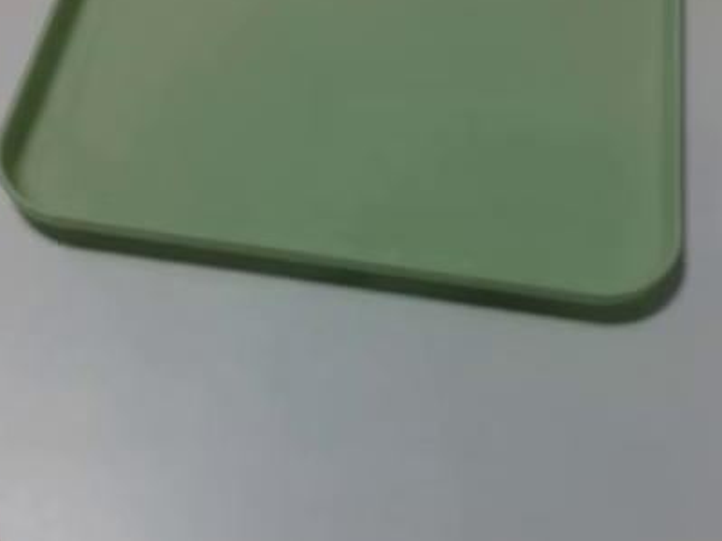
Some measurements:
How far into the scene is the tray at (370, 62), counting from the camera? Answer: approx. 18.2 in
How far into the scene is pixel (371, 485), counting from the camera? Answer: approx. 14.5 in
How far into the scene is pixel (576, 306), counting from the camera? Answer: approx. 16.0 in
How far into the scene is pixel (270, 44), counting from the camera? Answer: approx. 18.4 in
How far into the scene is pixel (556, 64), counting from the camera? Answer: approx. 18.3 in
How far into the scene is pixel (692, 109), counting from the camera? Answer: approx. 18.0 in
